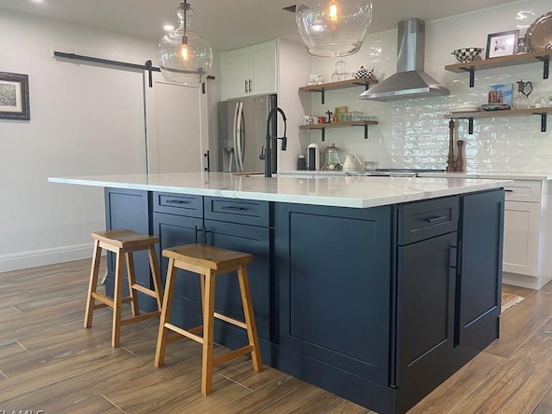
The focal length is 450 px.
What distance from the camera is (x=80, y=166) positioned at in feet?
15.5

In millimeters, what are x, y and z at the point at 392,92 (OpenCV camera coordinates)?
(1153, -1136, 4468)

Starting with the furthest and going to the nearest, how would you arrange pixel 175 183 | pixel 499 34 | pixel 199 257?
pixel 499 34, pixel 175 183, pixel 199 257

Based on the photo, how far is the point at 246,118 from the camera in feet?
18.5

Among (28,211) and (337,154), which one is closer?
(28,211)

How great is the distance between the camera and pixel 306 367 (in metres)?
2.11

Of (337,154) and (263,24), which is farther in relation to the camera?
(337,154)

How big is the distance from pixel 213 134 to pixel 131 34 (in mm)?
1607

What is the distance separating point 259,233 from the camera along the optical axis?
7.33 feet

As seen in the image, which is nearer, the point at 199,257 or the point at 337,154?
the point at 199,257

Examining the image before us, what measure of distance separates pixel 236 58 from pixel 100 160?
2213 millimetres

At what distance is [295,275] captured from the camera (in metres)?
2.11

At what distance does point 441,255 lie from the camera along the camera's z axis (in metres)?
2.03

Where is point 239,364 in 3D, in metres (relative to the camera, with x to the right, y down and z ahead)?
(-0.19, 0.80, 2.29)

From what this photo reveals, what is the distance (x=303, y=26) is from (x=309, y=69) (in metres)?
3.32

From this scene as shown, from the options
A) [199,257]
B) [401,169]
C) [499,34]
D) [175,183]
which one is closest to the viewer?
[199,257]

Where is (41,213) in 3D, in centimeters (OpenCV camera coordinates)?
(-236, 7, 449)

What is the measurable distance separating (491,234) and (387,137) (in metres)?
2.73

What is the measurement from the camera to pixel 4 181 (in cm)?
422

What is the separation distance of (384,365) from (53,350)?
180 centimetres

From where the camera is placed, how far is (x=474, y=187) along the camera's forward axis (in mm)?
2181

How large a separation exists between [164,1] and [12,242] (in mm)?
2696

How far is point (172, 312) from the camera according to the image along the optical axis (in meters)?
2.84
